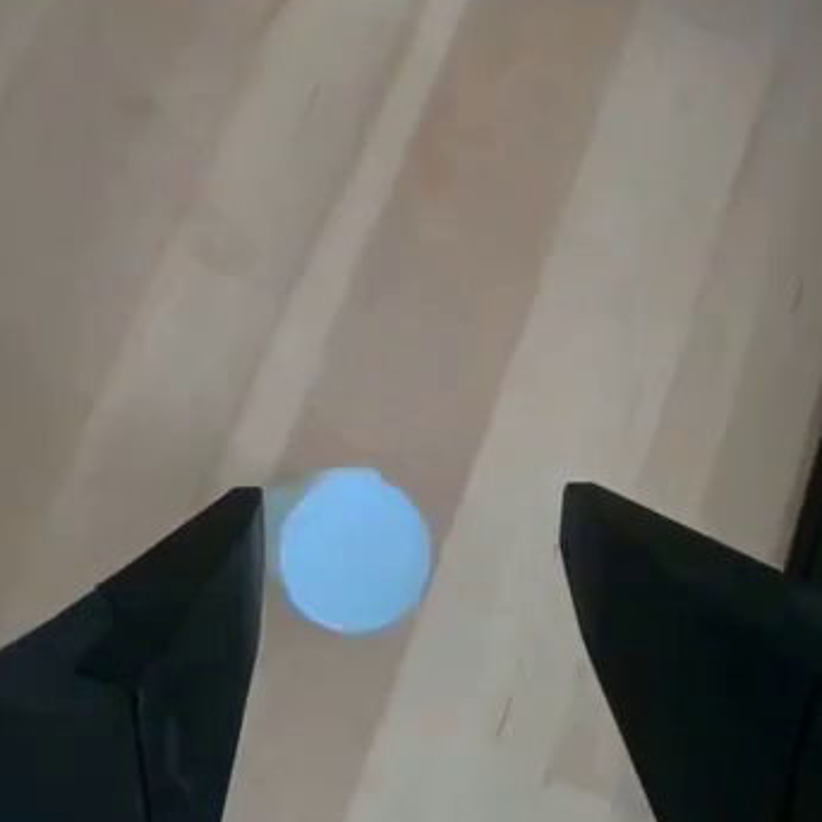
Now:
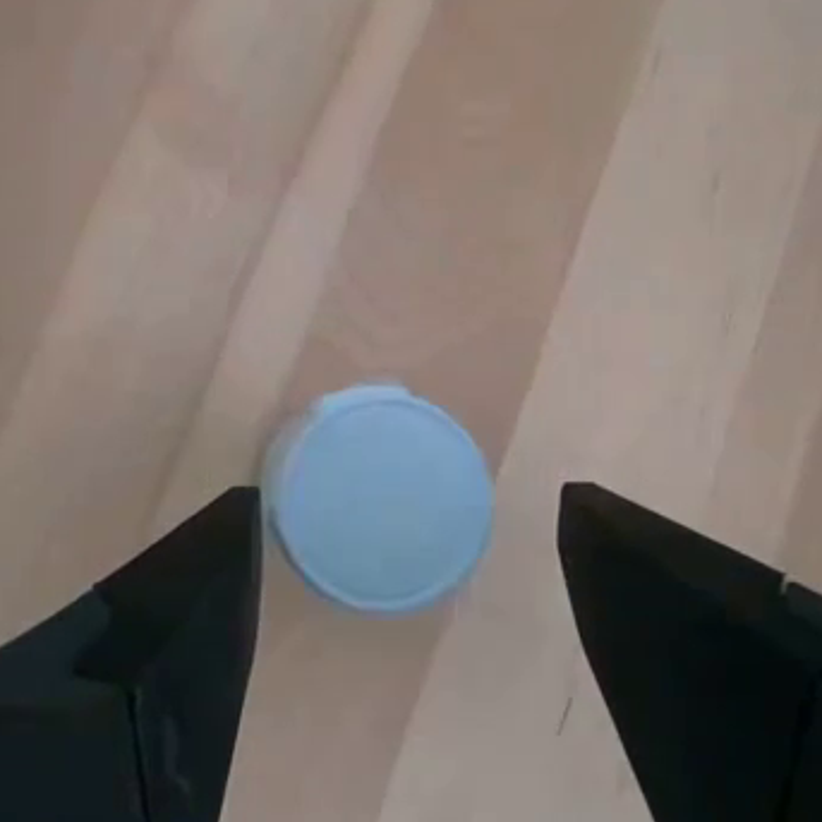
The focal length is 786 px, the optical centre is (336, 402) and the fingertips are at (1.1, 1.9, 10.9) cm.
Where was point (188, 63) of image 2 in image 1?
[214, 197]
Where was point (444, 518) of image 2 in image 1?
[408, 560]
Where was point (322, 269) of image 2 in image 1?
[317, 356]
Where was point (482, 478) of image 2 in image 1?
[423, 530]
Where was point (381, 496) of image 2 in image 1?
[364, 545]
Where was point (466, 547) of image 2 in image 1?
[417, 582]
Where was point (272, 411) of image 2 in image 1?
[274, 468]
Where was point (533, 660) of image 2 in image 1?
[476, 677]
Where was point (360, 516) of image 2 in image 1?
[349, 560]
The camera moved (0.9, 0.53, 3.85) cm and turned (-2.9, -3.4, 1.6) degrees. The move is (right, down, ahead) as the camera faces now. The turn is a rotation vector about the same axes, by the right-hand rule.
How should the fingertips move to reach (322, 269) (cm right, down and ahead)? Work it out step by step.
In image 1: (317, 356)
Lens distortion: small
With the camera's turn undone = (317, 356) rotated by (2.9, 3.4, -1.6) degrees = (362, 316)
Disparity in y = 316 − 269 = 47 px
Pixels from centre = 316 − 402 = -86 px
Depth = (focal length × move down − pixels from centre × move ahead) / disparity = (786 × 0.53 − (-86) × 3.85) / 47 = (416.58 − (-331.1)) / 47 = 747.68 / 47 = 15.9 cm
Right of the camera = (x − centre x) × depth / focal length = (322 − 336) × 15.9 / 786 = -0.3 cm
Down from the camera = (y − centre y) × depth / focal length = (269 − 402) × 15.9 / 786 = -2.7 cm
Offset = (right, down, depth) − fingertips = (-0.3, -2.7, 15.9) − (1.1, 1.9, 10.9) = (-1.4, -4.6, 5.0) cm
Between the fingers? no
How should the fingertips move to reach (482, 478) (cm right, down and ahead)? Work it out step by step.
In image 1: (423, 530)
Lens distortion: small
With the camera's turn undone = (423, 530) rotated by (2.9, 3.4, -1.6) degrees = (473, 487)
Disparity in x = 473 − 482 = -9 px, too small to triangulate
Estimated depth ≈ 9.8 cm
Right of the camera = (x − centre x) × depth / focal length = (482 − 336) × 9.8 / 786 = 1.8 cm
Down from the camera = (y − centre y) × depth / focal length = (478 − 402) × 9.8 / 786 = 0.9 cm
Offset = (right, down, depth) − fingertips = (1.8, 0.9, 9.8) − (1.1, 1.9, 10.9) = (0.7, -1.0, -1.1) cm
Between the fingers? maybe
